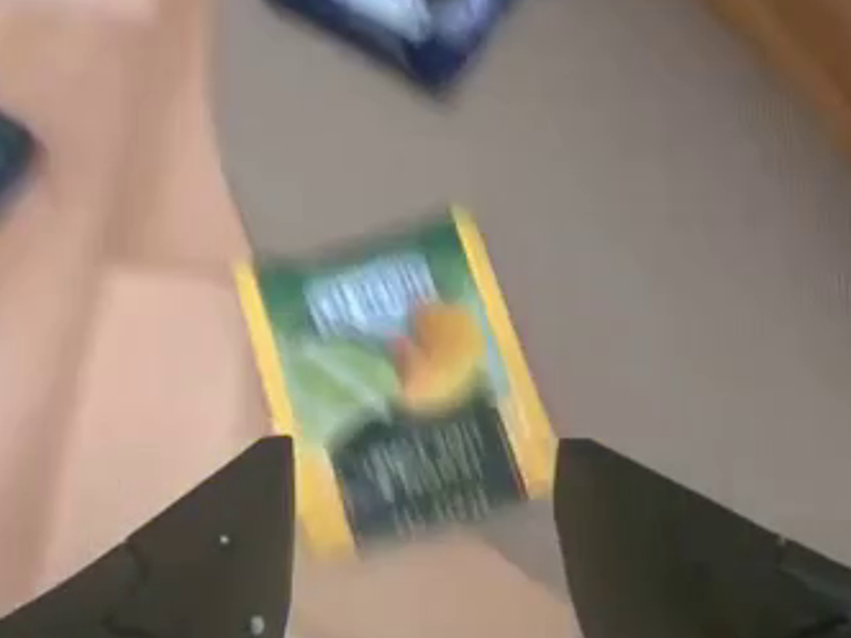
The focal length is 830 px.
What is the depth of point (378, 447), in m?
0.205
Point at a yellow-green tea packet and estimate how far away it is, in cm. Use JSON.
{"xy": [396, 377], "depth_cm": 20.9}
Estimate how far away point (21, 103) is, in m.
0.240
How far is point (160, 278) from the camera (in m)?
0.224
